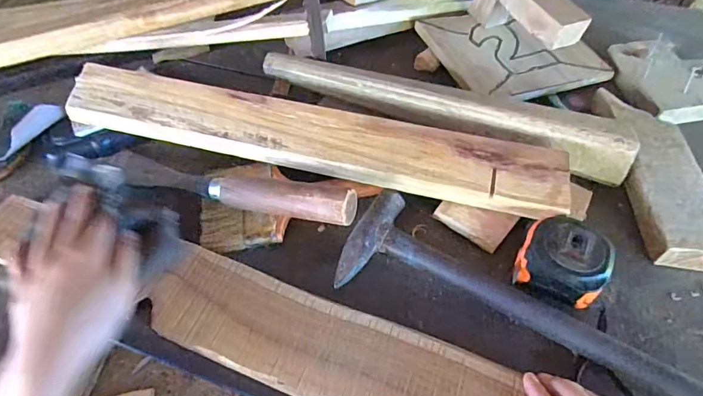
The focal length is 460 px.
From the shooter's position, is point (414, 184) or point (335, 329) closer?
point (335, 329)

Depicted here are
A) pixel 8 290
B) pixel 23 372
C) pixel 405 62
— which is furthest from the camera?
pixel 405 62

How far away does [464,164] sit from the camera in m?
0.39

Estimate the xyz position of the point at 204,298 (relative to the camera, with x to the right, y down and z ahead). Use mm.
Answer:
(-113, 77, 351)

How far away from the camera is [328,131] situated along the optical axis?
409 millimetres

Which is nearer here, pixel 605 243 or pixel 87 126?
pixel 605 243

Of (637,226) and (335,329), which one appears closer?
(335,329)

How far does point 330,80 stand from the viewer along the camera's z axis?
0.47 meters

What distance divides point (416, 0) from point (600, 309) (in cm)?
40.2

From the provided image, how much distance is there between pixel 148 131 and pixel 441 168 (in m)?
0.27

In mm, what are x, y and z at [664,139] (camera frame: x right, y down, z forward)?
(292, -56, 435)

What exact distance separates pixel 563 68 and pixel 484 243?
0.25 meters

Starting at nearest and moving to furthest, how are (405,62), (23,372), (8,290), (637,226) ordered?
1. (23,372)
2. (8,290)
3. (637,226)
4. (405,62)

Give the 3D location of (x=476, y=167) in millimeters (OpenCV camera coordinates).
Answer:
(106, -27, 390)

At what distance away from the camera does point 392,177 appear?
39.2 centimetres

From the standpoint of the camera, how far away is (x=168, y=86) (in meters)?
0.44

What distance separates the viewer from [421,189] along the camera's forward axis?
392 millimetres

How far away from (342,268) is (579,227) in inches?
7.32

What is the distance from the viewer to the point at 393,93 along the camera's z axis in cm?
44.2

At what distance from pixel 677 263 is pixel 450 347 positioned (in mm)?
206

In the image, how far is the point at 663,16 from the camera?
605 millimetres

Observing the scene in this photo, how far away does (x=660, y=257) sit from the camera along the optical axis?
1.255ft

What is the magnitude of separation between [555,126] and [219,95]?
0.31 meters
